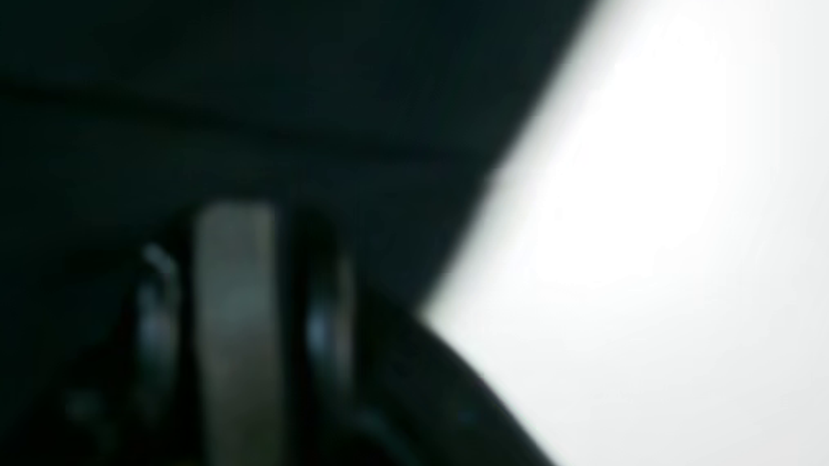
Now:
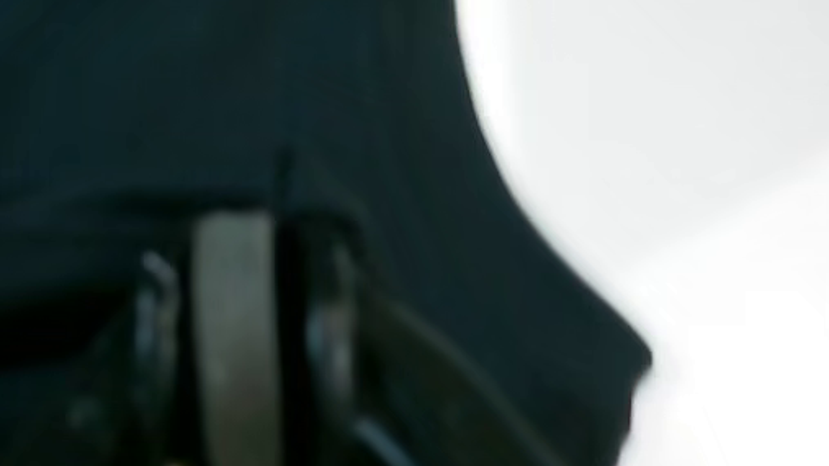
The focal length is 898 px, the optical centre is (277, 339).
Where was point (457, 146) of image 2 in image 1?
out of view
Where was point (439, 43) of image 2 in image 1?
out of view
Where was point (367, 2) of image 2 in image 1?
out of view
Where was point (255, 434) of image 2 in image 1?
moved
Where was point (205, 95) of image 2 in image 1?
out of view
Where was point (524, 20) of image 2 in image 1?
out of view
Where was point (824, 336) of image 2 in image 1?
out of view
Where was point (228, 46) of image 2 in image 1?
out of view
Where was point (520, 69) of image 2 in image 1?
out of view
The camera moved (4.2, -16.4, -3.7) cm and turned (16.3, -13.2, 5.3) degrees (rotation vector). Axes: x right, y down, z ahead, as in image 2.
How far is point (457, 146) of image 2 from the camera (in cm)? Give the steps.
In image 1: out of view, so can't triangulate
Estimated depth ≈ 20.1 cm
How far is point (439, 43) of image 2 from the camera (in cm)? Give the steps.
In image 1: out of view, so can't triangulate
Estimated depth ≈ 20.9 cm
